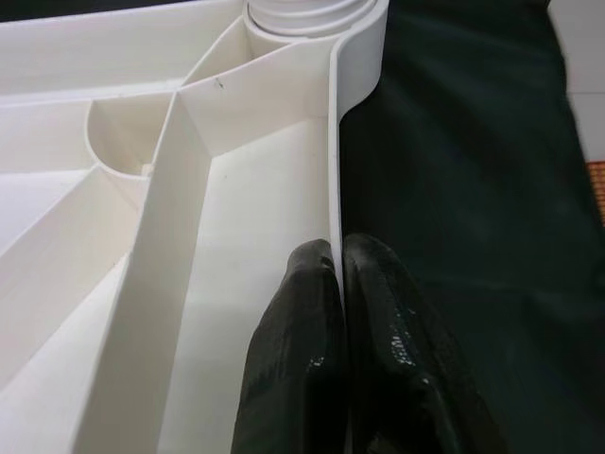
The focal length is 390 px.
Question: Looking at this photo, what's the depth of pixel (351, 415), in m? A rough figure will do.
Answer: approx. 0.07 m

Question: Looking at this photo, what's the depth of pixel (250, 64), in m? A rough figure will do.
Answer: approx. 0.16 m

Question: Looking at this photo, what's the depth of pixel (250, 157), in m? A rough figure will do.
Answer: approx. 0.17 m

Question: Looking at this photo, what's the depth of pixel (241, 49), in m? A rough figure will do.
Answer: approx. 0.18 m

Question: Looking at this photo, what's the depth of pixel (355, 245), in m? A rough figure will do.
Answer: approx. 0.08 m

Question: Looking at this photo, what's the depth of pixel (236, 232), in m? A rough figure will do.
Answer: approx. 0.15 m

